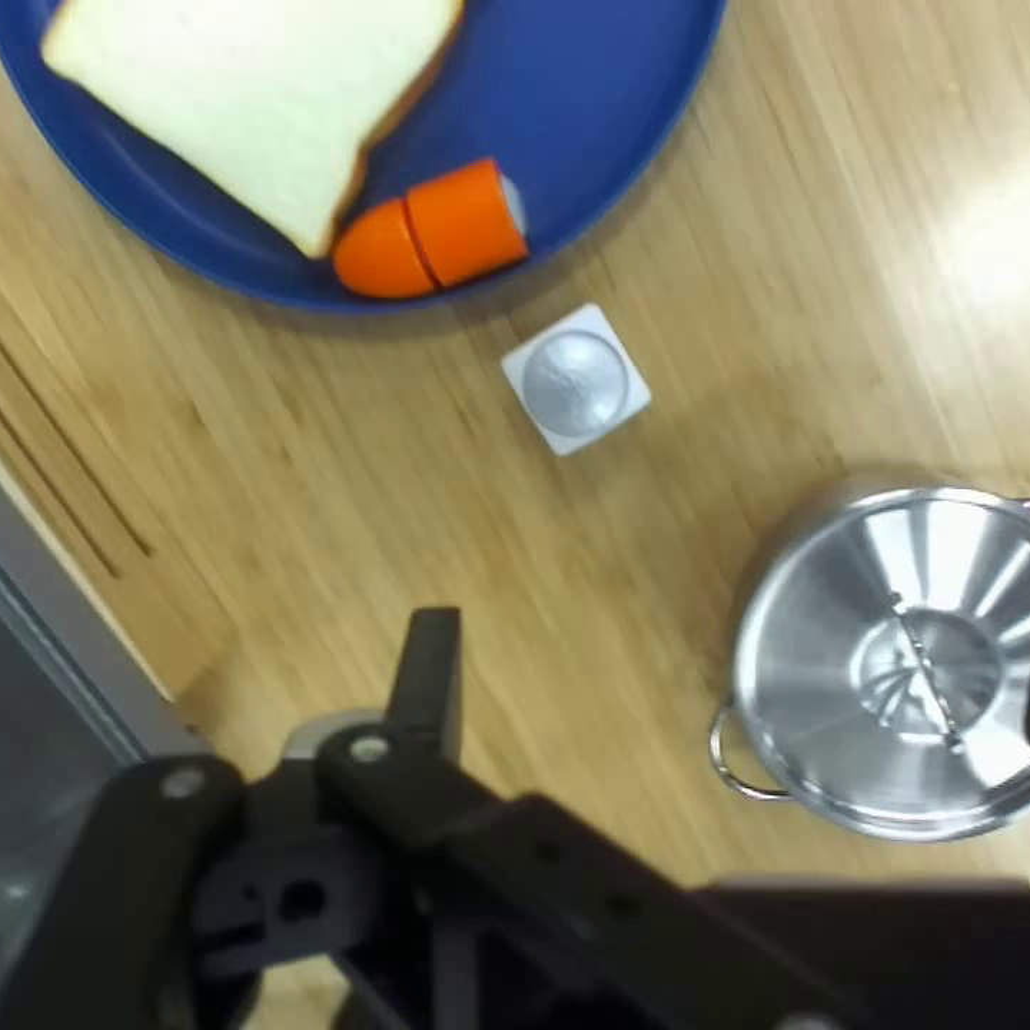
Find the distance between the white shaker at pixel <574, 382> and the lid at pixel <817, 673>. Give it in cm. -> 12.2 cm
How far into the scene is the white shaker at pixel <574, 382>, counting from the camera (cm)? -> 31.4 cm
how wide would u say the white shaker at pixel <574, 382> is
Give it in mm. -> 35 mm
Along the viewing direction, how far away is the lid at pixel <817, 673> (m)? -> 0.338 m
